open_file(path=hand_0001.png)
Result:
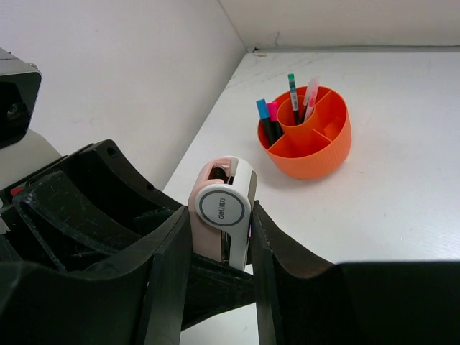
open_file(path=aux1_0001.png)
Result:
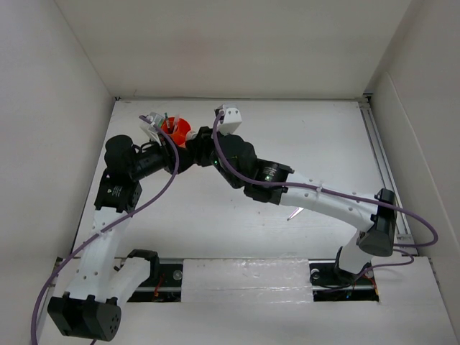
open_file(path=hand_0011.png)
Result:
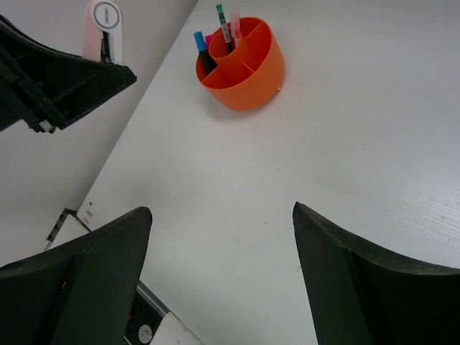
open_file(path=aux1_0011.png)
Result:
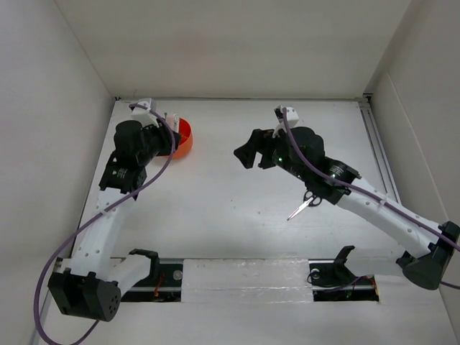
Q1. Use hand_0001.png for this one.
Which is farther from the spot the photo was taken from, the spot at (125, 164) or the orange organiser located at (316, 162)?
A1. orange organiser located at (316, 162)

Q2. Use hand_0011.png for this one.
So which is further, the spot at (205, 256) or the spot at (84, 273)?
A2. spot at (205, 256)

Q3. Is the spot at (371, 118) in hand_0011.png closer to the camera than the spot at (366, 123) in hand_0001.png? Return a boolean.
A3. true

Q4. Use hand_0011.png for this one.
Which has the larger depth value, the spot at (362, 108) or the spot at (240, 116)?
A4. spot at (240, 116)

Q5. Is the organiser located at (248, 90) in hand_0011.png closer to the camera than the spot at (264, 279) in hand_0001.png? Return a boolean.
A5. false

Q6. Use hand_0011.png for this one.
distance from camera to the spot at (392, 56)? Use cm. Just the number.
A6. 44.8

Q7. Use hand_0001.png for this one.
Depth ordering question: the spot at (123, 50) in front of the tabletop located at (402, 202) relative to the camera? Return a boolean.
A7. false

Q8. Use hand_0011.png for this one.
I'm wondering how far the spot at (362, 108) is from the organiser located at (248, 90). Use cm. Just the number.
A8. 18.3

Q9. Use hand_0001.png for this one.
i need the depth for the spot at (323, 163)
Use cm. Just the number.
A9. 44.6

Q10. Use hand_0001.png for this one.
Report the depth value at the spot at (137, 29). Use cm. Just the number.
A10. 57.3

